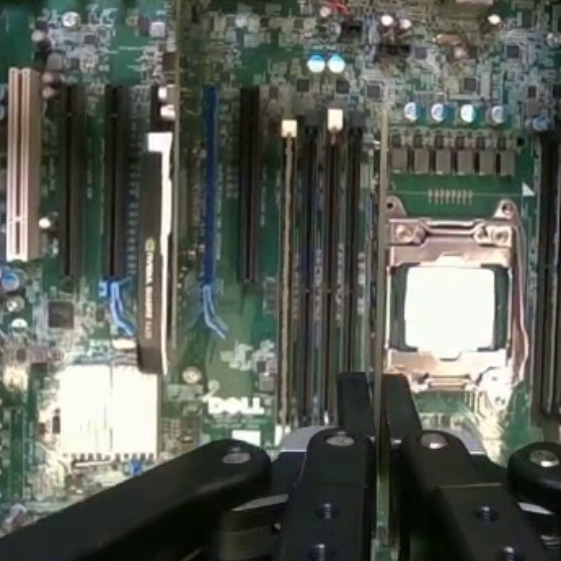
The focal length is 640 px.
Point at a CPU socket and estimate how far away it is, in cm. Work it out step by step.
Position in the image: (457, 323)
Edges: (456, 390), (458, 220)
Apparent span = √((458 - 456)² + (390 - 220)²) = 170 px
Real span ≈ 8.2 cm
Distance from the camera = focal length · real span / apparent span = 640 · 8.2 / 170 = 30.9 cm
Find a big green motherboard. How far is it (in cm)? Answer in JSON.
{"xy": [229, 204], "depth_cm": 30.2}
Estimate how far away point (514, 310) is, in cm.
30.9
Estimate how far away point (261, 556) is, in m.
0.096
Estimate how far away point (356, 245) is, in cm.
30.3
